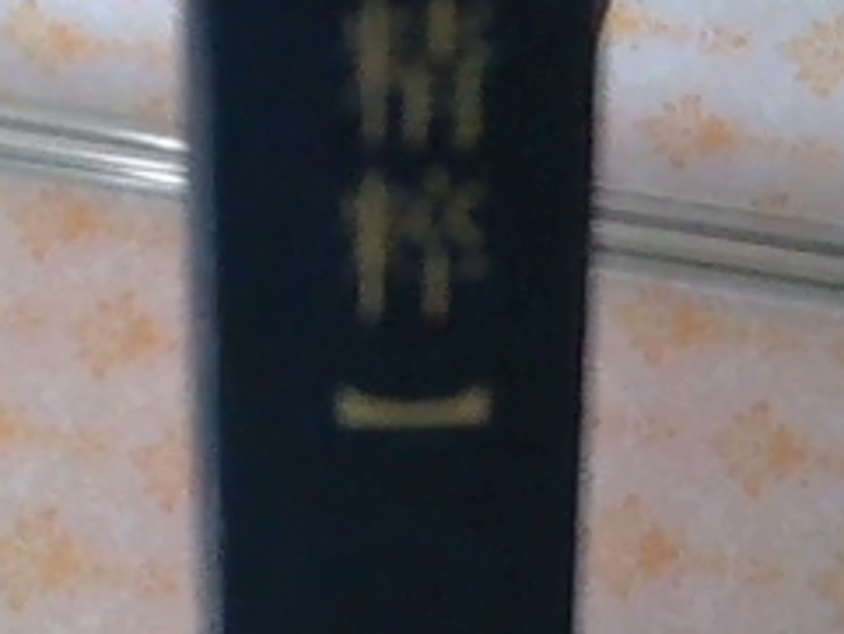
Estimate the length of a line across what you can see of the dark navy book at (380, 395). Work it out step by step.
Real span ≈ 1.2 cm
Edge pixels: (201, 395), (579, 395)
Span in the image = 579 − 201 = 378 px
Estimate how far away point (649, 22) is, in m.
0.683
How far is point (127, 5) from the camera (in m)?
0.749
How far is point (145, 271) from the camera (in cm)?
81.2
